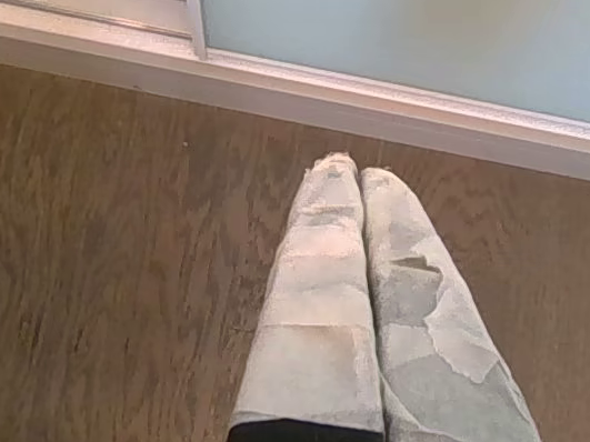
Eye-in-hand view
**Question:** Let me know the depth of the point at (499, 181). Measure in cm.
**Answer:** 75

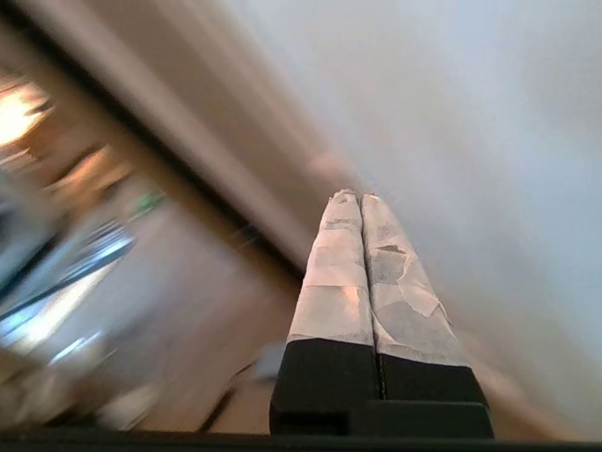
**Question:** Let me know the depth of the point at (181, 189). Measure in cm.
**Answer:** 84

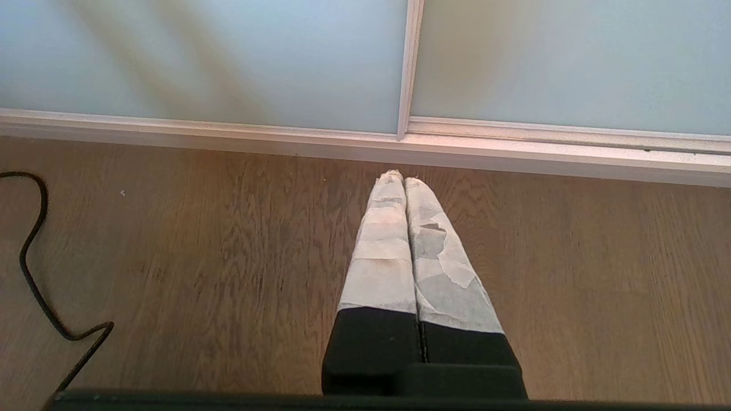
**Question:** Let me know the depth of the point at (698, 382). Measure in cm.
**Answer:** 64

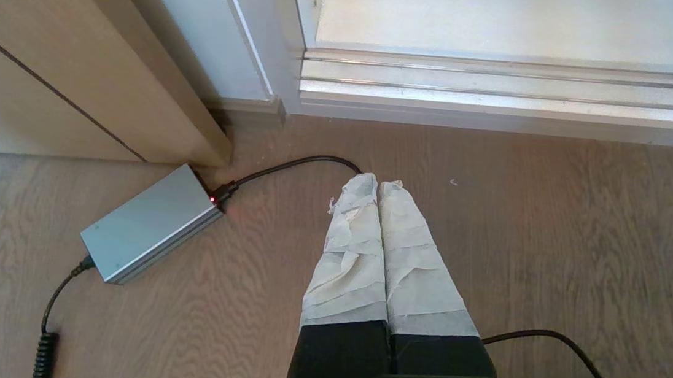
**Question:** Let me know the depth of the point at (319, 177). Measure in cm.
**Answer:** 74

